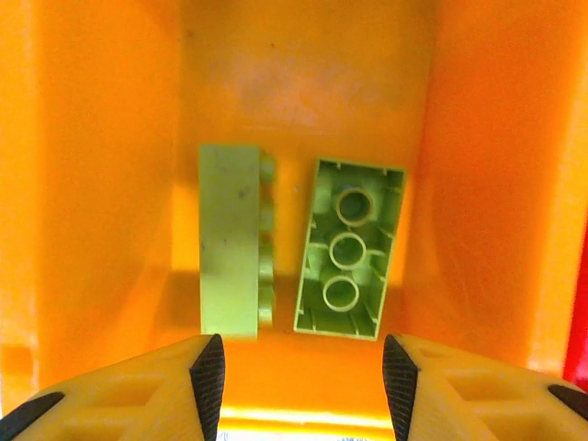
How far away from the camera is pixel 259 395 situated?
4.68 inches

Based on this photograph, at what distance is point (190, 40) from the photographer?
13.3 cm

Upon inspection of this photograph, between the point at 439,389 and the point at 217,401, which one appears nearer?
the point at 439,389

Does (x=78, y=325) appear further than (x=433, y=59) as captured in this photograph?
No

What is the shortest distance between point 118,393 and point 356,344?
3.92 inches

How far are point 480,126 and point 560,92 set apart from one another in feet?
0.097

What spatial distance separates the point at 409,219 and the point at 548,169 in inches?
2.97

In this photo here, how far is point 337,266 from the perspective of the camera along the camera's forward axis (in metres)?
0.132

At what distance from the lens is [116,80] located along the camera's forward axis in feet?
0.291

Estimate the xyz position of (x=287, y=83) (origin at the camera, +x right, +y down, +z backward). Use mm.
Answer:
(-4, -53, -138)

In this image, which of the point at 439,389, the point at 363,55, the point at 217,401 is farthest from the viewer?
the point at 363,55

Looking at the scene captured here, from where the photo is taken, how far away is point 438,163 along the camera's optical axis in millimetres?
127

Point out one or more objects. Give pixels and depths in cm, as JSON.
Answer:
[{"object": "upturned lime brick", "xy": [349, 249], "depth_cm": 12.8}]

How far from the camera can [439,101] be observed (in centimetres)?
13.0

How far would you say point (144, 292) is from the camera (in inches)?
4.69

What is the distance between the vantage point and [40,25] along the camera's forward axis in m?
0.064

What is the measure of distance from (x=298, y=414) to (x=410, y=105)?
0.396ft

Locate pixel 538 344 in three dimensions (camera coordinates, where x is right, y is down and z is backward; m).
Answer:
(0.052, 0.027, -0.077)
